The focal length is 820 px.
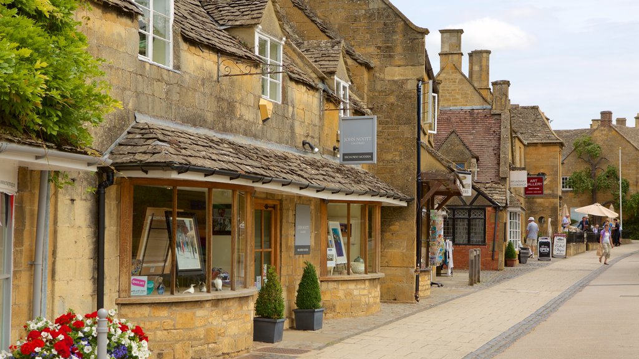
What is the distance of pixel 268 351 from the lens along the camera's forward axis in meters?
11.9

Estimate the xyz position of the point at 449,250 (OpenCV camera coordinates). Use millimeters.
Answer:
(4459, 2428, 28188)

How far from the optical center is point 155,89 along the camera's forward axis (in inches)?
430

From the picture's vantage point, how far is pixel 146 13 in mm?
11062

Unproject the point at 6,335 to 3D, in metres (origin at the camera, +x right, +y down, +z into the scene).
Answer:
(-3.07, 1.53, 8.06)

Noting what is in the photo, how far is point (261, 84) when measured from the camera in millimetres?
13930

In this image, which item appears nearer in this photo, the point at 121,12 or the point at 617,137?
the point at 121,12

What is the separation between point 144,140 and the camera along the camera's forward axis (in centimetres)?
1010

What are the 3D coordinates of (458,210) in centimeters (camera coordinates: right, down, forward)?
(559, 126, 3297)

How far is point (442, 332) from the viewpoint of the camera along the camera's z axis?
1419cm

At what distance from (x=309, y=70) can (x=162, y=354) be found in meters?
8.12

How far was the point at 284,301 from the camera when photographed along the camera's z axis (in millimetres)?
14953

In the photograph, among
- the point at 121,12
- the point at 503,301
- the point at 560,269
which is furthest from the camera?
the point at 560,269

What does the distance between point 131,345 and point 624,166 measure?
220 feet

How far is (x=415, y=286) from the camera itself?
19.7 m

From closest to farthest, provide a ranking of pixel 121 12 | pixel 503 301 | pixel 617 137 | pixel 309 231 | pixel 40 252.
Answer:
pixel 40 252
pixel 121 12
pixel 309 231
pixel 503 301
pixel 617 137

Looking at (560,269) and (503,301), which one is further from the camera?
(560,269)

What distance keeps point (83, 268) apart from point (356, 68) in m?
11.4

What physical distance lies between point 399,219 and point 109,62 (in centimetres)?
1166

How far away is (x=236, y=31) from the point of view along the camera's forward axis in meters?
14.1

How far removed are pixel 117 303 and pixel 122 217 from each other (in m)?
1.05

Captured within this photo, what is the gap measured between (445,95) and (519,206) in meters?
7.13
